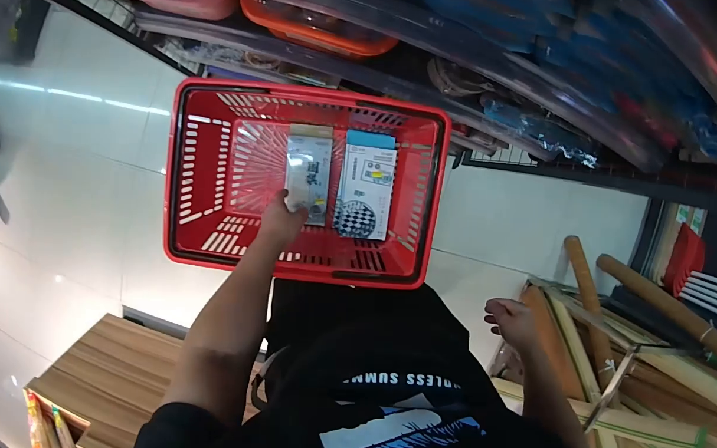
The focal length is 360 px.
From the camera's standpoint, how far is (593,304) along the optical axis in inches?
46.08

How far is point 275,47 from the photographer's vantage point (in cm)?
57.9

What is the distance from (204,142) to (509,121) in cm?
55.1

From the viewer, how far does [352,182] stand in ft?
2.496

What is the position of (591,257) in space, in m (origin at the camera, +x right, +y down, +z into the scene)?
(1.114, 0.164, 1.476)

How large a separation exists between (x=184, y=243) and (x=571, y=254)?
1481 mm

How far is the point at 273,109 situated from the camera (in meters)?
0.754

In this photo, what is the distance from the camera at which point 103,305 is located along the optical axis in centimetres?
123.1

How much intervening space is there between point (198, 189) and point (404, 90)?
1.443 ft

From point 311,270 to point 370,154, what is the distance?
274 mm

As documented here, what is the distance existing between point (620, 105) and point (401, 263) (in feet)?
1.544

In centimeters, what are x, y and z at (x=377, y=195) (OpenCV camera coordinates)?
(3.9, -6.0, 77.0)

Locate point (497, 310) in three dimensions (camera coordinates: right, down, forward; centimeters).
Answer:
(25.7, 16.2, 62.6)

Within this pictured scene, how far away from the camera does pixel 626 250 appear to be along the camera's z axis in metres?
1.478

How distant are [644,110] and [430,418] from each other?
42.3 centimetres

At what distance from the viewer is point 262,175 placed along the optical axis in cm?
80.4

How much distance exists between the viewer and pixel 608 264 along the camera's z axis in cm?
135.7

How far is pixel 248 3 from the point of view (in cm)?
43.7
